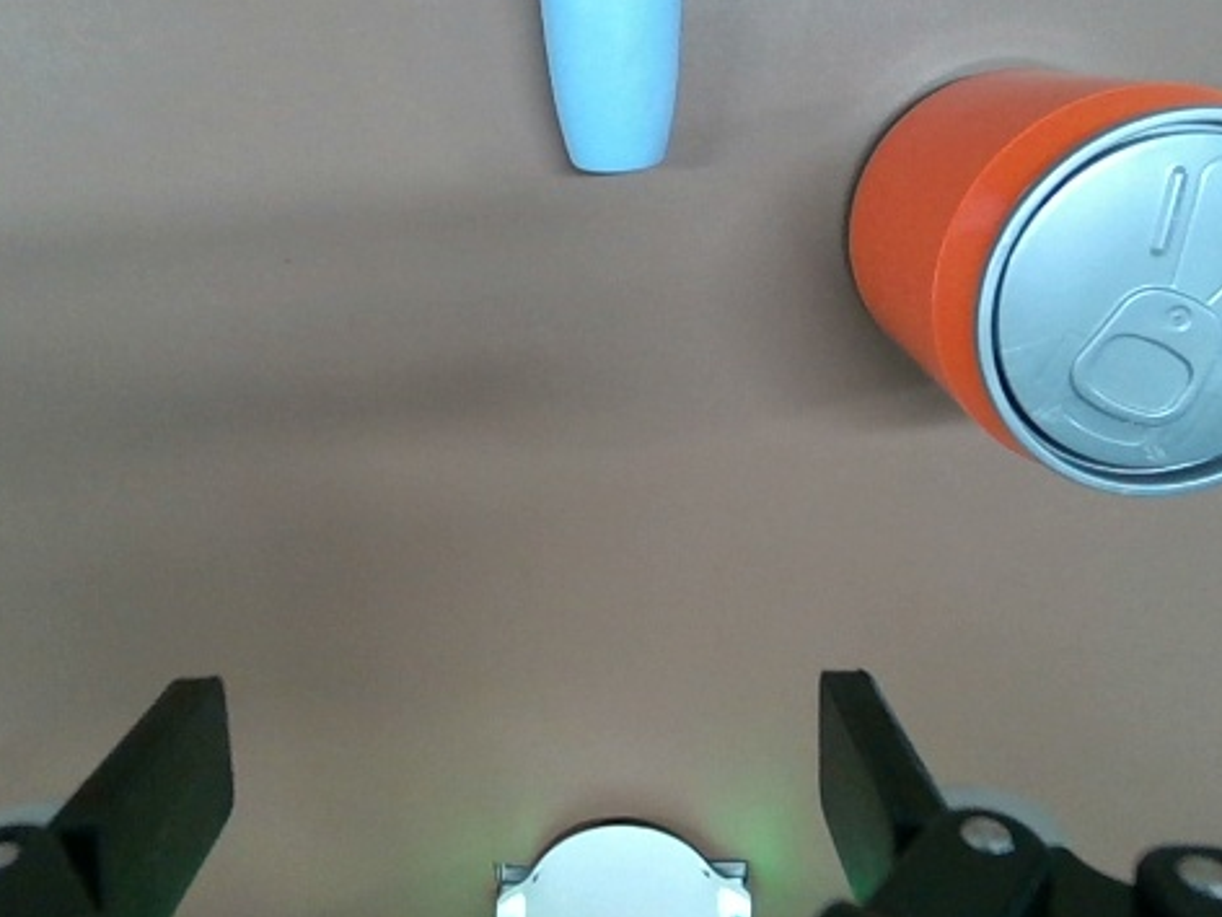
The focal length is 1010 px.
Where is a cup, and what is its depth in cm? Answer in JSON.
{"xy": [617, 14], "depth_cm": 50.9}
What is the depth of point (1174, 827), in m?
0.72
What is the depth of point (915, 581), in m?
0.67
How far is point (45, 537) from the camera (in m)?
0.68
